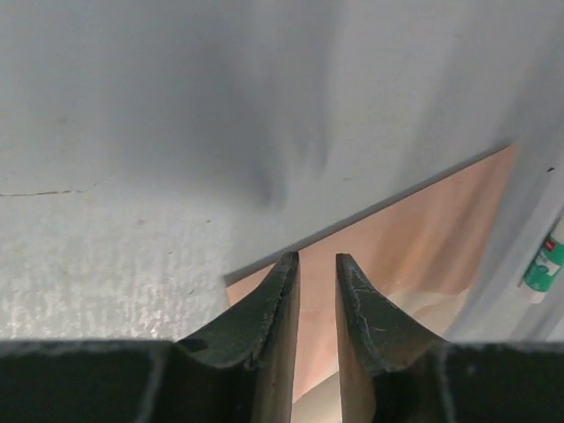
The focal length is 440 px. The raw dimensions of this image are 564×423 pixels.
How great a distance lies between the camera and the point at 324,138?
0.15 metres

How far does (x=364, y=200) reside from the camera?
17.7 cm

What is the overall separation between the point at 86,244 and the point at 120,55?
0.171ft

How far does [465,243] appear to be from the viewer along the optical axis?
0.24 meters

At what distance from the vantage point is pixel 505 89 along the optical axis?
18.5 cm

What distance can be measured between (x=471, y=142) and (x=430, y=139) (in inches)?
1.20

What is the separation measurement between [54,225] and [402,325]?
0.293 feet

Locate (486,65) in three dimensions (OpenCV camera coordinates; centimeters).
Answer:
(8.3, -5.9, 17.0)

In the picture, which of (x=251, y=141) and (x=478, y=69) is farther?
(x=478, y=69)

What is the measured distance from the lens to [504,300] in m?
0.35

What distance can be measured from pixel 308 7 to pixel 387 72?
0.04 metres

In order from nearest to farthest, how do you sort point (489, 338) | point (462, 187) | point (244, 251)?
point (244, 251), point (462, 187), point (489, 338)

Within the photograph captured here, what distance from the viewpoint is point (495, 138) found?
0.666 ft

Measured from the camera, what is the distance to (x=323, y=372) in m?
0.24

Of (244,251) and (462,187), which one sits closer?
(244,251)

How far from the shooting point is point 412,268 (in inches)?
8.92

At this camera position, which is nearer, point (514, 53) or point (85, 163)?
point (85, 163)

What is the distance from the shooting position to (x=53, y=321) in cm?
13.3

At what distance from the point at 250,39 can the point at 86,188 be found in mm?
57

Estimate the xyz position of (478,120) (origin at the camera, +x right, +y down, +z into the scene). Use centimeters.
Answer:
(8.7, -4.1, 18.7)

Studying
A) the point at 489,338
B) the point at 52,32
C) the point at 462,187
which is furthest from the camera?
the point at 489,338

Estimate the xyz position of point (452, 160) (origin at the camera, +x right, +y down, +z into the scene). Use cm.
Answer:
(7.8, -2.3, 19.5)
